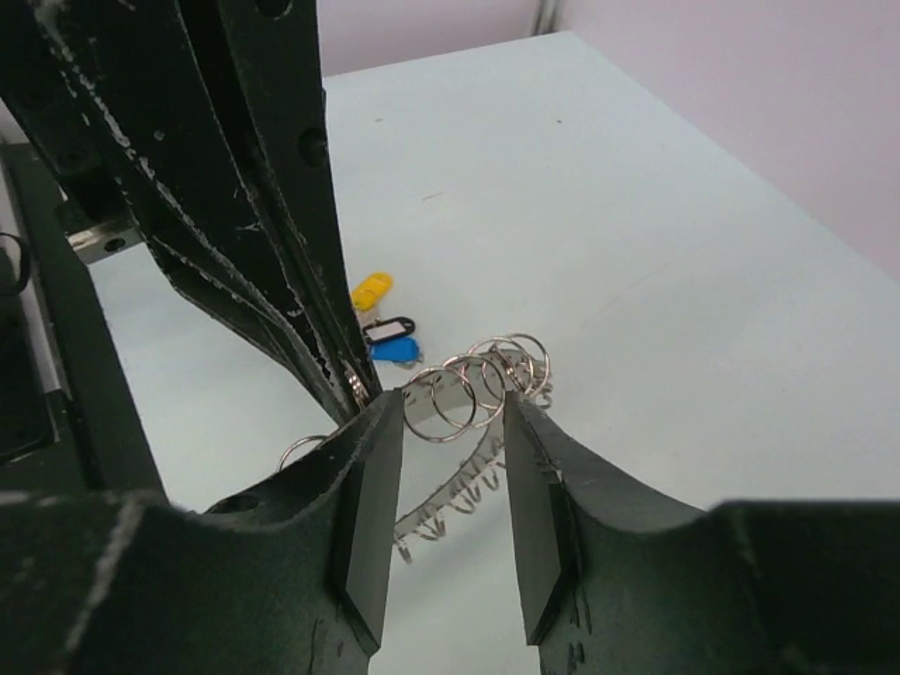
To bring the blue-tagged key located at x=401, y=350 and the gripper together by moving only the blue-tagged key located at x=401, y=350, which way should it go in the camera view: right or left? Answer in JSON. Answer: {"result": "right"}
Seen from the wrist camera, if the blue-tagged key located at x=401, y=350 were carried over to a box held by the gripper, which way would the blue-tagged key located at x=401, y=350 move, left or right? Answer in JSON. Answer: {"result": "right"}
